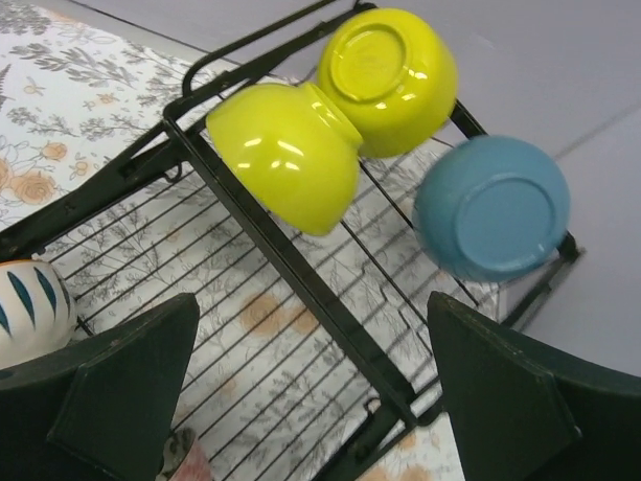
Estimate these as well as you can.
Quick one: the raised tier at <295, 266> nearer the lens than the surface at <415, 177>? yes
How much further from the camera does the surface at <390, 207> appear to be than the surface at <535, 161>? 6 in
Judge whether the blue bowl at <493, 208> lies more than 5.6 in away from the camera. yes
